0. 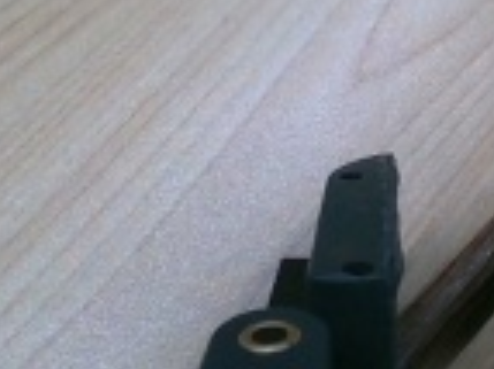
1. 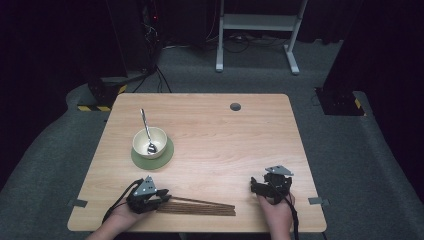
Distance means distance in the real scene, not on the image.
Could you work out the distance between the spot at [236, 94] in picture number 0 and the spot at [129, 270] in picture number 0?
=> 35 mm
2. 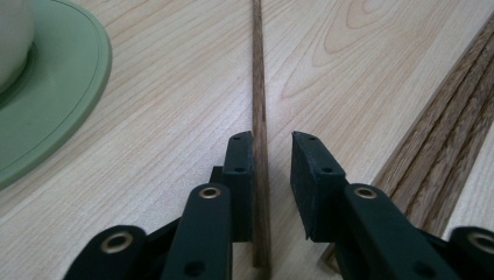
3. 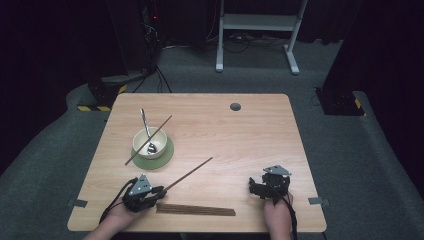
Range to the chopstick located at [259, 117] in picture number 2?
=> 128 mm
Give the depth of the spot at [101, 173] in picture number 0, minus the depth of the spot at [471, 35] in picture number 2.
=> -35 mm
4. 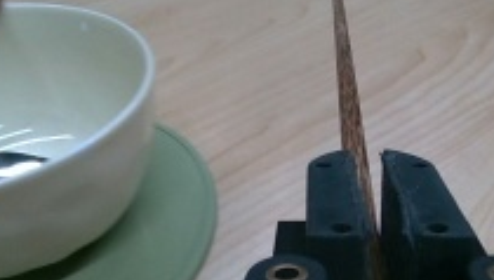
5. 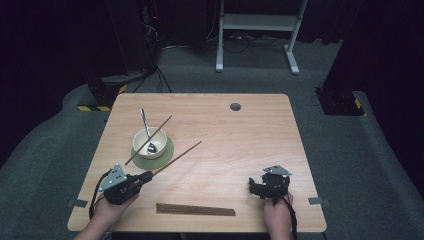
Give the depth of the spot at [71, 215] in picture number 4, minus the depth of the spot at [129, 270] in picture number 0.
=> 53 mm
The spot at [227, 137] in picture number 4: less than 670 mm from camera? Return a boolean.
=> true
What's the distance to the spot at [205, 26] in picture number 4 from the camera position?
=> 369 mm
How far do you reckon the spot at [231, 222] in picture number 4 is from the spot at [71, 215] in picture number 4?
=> 74 mm
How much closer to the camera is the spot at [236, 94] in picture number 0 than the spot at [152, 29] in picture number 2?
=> 33 mm
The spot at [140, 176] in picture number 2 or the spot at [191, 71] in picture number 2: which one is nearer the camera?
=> the spot at [140, 176] in picture number 2
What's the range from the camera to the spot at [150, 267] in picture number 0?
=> 117 mm
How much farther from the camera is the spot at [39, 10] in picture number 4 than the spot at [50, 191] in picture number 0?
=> 107 mm
